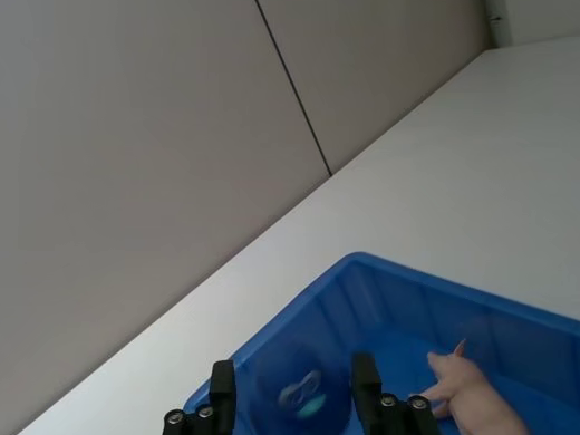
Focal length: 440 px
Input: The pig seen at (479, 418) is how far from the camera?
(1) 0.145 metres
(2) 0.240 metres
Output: (2)
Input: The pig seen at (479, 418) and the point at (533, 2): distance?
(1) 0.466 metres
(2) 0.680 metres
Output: (2)
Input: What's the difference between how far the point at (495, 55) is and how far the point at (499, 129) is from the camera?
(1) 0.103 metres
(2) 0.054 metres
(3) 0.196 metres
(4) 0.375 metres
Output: (3)
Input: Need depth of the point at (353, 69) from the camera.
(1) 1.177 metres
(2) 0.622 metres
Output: (2)
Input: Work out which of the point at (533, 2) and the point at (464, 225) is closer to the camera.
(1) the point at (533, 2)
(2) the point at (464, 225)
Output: (2)
